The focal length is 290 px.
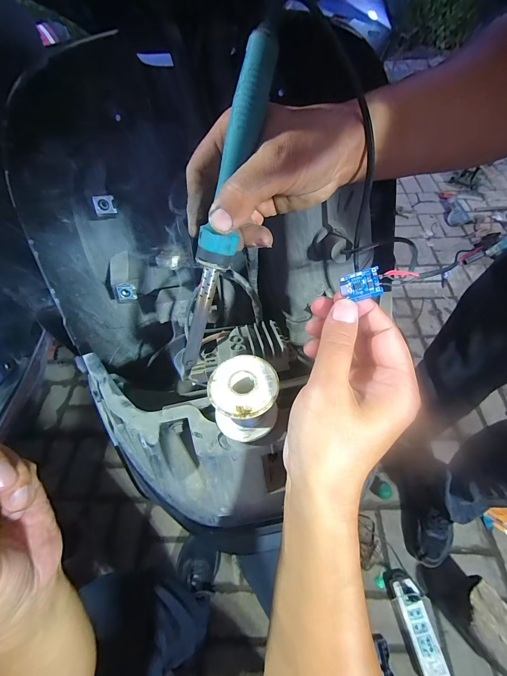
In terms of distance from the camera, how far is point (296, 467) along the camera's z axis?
19.0 cm

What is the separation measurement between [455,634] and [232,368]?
98.5cm

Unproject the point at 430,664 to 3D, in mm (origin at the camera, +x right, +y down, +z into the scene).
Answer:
(396, 731, 646)

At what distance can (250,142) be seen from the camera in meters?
0.175

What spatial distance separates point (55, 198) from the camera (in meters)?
0.273

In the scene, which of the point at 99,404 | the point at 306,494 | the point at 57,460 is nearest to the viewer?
the point at 306,494

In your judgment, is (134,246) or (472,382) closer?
(134,246)

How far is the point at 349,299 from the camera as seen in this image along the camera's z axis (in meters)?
0.208

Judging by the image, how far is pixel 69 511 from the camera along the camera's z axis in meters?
0.857

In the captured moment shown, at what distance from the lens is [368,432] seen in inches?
7.11

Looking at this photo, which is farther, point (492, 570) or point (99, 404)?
point (492, 570)

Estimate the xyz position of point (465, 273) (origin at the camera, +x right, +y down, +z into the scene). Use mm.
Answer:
(938, -287, 1277)

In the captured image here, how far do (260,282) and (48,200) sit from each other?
23.5 cm

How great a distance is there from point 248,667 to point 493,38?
3.775 ft

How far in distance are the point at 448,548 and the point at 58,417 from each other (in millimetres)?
1278

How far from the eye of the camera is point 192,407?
0.262 metres

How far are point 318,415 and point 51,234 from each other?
308mm

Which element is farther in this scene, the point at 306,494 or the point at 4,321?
the point at 4,321

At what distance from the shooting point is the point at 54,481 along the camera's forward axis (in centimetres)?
88.5

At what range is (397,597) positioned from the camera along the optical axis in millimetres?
711

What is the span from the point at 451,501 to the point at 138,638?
71.5 centimetres

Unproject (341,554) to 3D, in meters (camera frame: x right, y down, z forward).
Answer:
(0.056, 0.137, 0.183)

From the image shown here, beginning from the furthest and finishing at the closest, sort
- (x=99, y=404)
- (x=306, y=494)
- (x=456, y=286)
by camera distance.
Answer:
(x=456, y=286) → (x=99, y=404) → (x=306, y=494)
